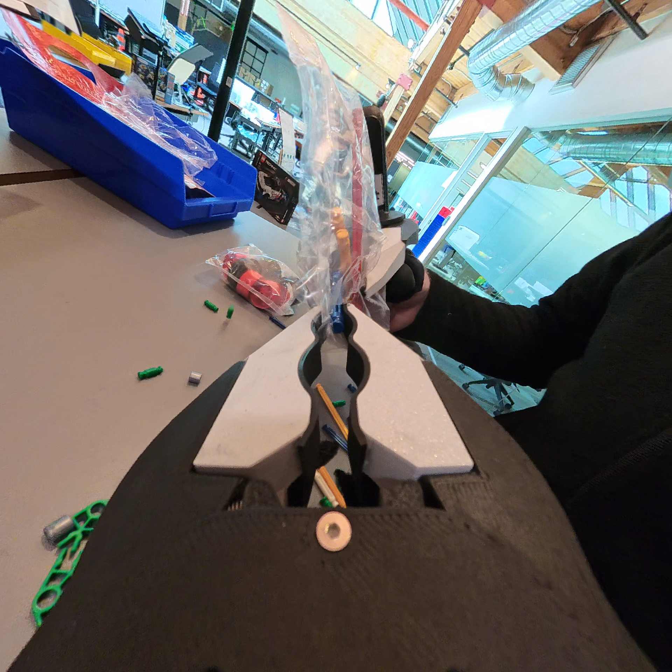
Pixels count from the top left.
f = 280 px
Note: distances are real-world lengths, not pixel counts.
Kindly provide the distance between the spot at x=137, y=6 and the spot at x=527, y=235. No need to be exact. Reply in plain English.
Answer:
As the crow flies, the spot at x=137, y=6 to the spot at x=527, y=235 is 619 cm.
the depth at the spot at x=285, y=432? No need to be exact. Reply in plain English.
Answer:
From the viewpoint of this photo, the spot at x=285, y=432 is 7 cm away.
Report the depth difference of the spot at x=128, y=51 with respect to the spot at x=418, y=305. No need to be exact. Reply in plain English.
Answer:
The camera's distance to the spot at x=128, y=51 is greater than its distance to the spot at x=418, y=305 by 193 cm.
